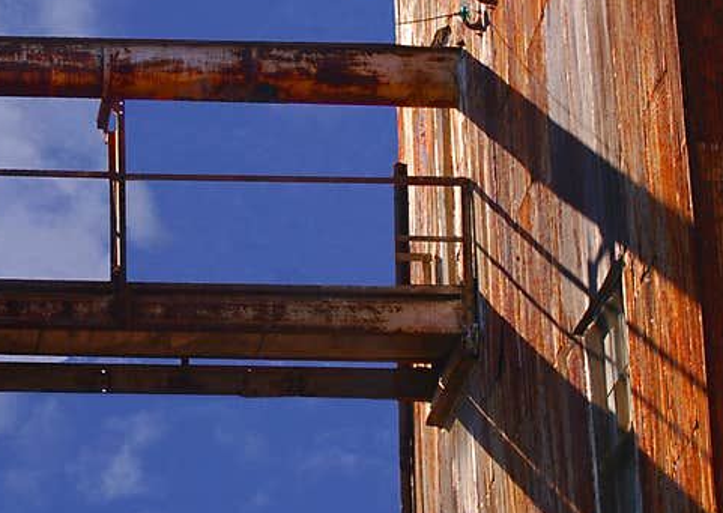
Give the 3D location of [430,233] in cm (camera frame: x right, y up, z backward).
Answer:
(60, 20, -2329)

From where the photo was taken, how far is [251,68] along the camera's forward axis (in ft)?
66.9

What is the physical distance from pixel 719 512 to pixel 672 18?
2974 mm

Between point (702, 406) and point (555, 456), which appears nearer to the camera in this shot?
point (702, 406)

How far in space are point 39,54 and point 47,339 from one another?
2.20m

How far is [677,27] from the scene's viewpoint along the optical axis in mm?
15422

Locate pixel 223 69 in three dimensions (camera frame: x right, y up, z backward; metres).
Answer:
(-1.06, 1.42, -20.38)

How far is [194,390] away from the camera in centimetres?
2049

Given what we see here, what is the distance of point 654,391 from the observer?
15.5 metres

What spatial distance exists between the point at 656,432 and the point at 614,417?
50.4 inches

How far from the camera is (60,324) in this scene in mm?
19271

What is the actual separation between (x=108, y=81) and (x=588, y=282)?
4.75m

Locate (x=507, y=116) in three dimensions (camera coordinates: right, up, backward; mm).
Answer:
(1077, 1033, -19715)

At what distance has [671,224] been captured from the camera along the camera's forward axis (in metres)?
15.3

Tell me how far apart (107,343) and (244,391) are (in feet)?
5.13

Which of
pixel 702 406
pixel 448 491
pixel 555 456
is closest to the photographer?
pixel 702 406

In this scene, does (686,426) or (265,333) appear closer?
(686,426)

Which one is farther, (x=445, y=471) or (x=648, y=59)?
(x=445, y=471)

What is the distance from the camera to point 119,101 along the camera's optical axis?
20191 millimetres

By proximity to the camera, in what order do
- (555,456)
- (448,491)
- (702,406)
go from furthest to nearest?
(448,491), (555,456), (702,406)

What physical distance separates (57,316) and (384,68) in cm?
336

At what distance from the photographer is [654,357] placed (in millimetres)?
15517

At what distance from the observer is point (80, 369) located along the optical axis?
2038cm
